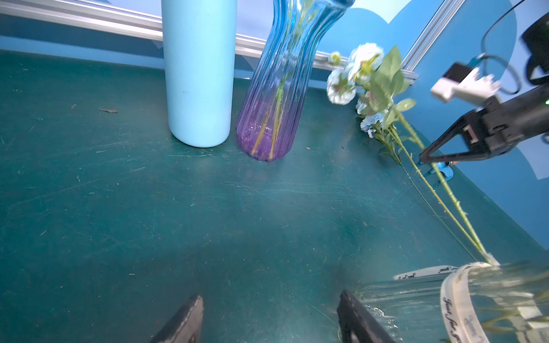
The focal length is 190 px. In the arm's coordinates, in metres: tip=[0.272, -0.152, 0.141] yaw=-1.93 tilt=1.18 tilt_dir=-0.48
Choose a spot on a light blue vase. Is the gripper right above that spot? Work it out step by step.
Light blue vase: pixel (199, 24)
Where the gripper would land: (234, 323)
Offset right in the image: about -0.085 m
Offset up in the image: about 0.217 m
Image right, in the arm's axes = (cos(yaw), sin(yaw)) = (cos(-1.93), sin(-1.93)) = (-0.352, -0.936)
Image up, in the arm's axes = (-sin(yaw), cos(yaw)) = (0.936, -0.352)
Move = offset right * image right + offset up * image up = -0.085 * (-0.352, -0.936) + 0.217 * (0.936, -0.352) = (0.233, 0.003) m
Goal = tip + move = (0.272, -0.152) + (0.233, 0.003) = (0.505, -0.149) m
Distance to move = sqrt(0.233^2 + 0.003^2) = 0.233 m
Lined up (within 0.02 m)? 0.233 >= 0.02, so no
